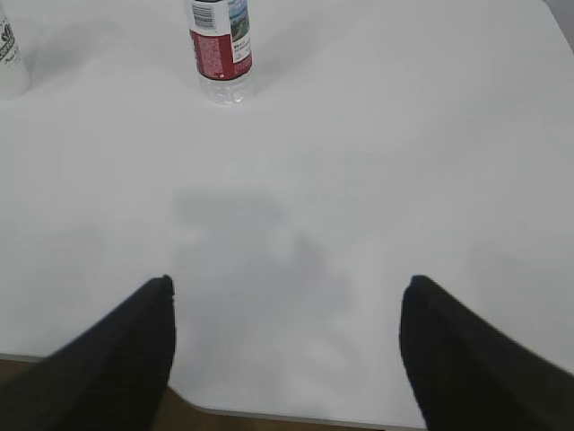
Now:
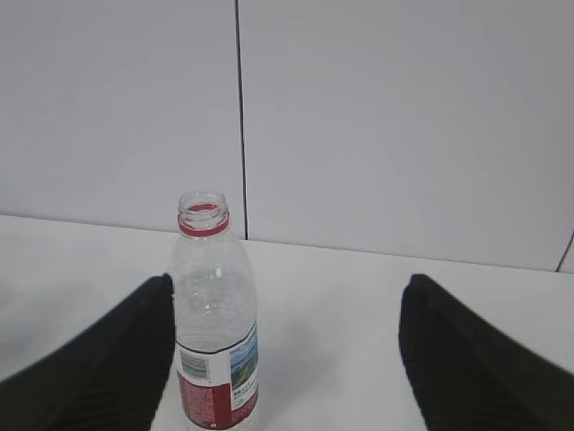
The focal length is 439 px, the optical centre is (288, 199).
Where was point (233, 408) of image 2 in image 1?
[234, 60]
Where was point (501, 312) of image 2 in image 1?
[446, 19]
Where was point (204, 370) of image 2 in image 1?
[210, 19]
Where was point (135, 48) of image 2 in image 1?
out of view
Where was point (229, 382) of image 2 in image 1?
[229, 33]
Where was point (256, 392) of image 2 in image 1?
[250, 55]
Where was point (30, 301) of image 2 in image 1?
[60, 28]
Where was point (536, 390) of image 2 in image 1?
on the gripper
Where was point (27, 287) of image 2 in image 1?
[53, 20]
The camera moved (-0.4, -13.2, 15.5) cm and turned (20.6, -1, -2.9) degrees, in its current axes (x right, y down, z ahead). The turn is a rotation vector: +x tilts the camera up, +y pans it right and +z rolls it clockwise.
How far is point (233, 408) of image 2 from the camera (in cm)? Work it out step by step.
In image 1: (234, 60)
Lens distortion: small
Without the rotation = (234, 60) rotated by (-20.6, 1, 2.9) degrees = (247, 220)
Parallax in y = 220 - 408 = -188 px
Pixels from centre = 220 - 199 = 21 px
Depth = (focal length * move down - pixels from centre * move ahead) / parallax = (439 * (-13.2) - 21 * 15.5) / (-188) = (-5794.8 - 325.5) / (-188) = -6120.3 / (-188) = 32.6 cm
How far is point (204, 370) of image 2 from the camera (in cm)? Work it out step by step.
In image 1: (210, 19)
Lens distortion: small
Without the rotation = (210, 19) rotated by (-20.6, 1, 2.9) degrees = (228, 183)
Parallax in y = 183 - 370 = -187 px
Pixels from centre = 183 - 199 = -16 px
Depth = (focal length * move down - pixels from centre * move ahead) / parallax = (439 * (-13.2) - (-16) * 15.5) / (-187) = (-5794.8 - (-248)) / (-187) = -5546.8 / (-187) = 29.7 cm
